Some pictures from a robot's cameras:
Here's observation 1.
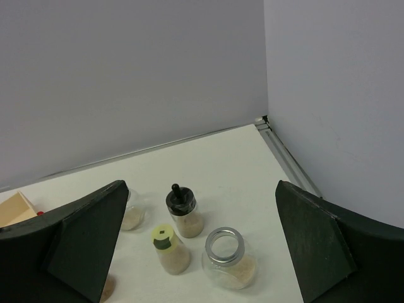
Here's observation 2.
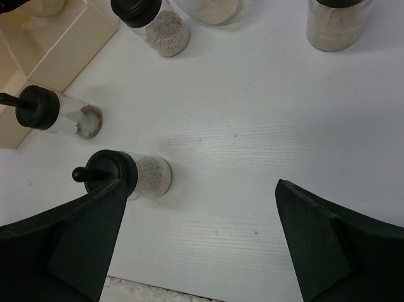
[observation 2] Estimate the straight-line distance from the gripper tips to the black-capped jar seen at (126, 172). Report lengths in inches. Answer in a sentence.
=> I'd put it at 6.0 in.
